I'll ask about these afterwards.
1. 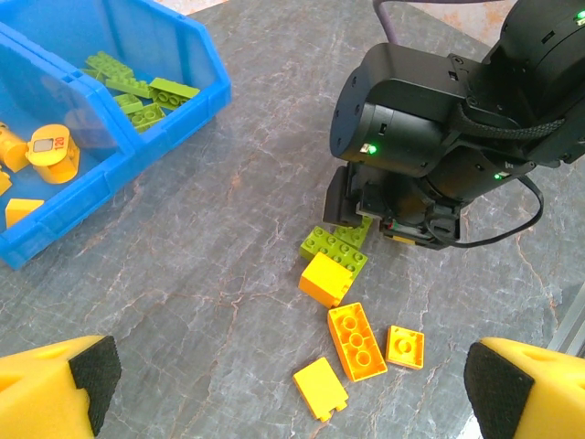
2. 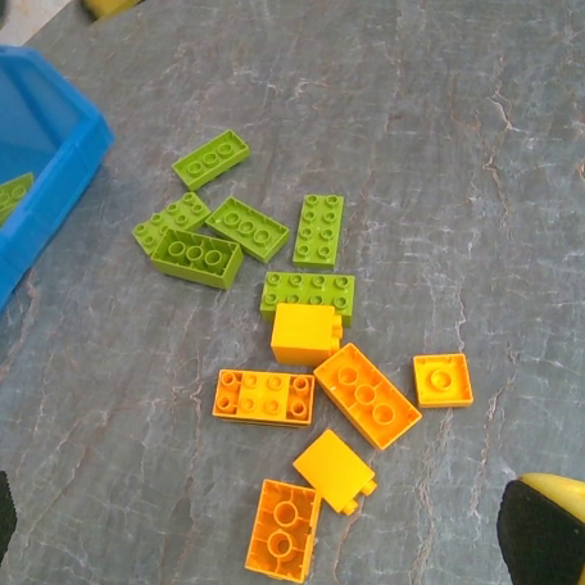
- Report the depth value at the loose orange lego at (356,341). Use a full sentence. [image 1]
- The estimated depth of the loose orange lego at (356,341) from the camera is 323 mm.
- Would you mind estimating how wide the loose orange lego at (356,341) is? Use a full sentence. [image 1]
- The span of the loose orange lego at (356,341) from edge to edge is 36 mm.
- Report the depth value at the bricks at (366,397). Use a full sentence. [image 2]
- The camera's distance to the bricks at (366,397) comes out to 314 mm.
